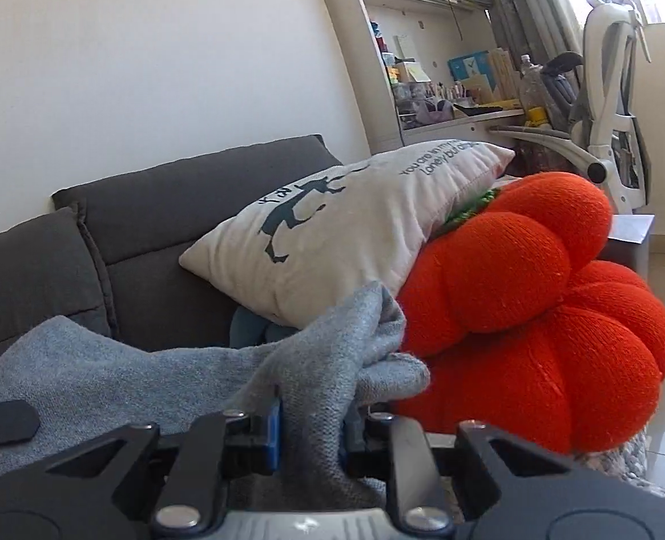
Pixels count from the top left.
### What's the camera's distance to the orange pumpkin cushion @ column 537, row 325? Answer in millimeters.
about 408 millimeters

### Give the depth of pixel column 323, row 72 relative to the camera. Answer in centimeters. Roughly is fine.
about 117 centimeters

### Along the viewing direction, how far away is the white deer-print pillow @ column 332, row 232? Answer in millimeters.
about 478 millimeters

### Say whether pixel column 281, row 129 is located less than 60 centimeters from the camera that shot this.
nope

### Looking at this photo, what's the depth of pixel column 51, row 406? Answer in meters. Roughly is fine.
about 0.17 meters

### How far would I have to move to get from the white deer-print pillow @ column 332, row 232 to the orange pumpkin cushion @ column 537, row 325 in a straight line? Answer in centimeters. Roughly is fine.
about 25 centimeters

